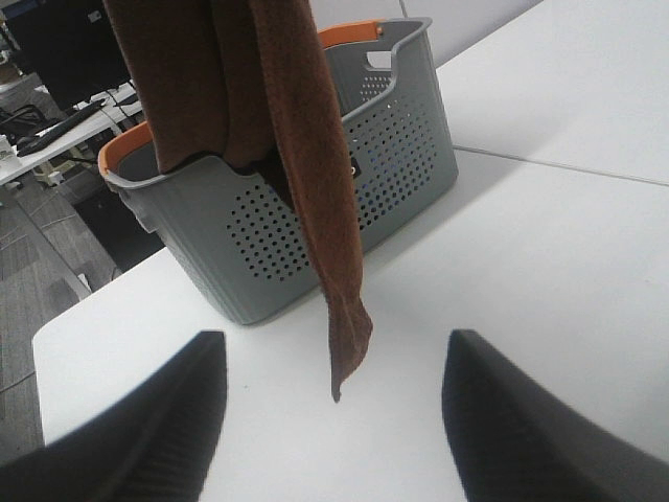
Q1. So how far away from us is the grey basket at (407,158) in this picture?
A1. 52.2 cm

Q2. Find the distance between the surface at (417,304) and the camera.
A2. 43.7 cm

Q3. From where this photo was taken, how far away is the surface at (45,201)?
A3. 332.4 cm

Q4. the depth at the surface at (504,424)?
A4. 8.7 cm

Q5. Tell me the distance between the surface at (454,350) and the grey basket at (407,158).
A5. 42.3 cm

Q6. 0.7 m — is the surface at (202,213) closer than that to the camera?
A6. yes

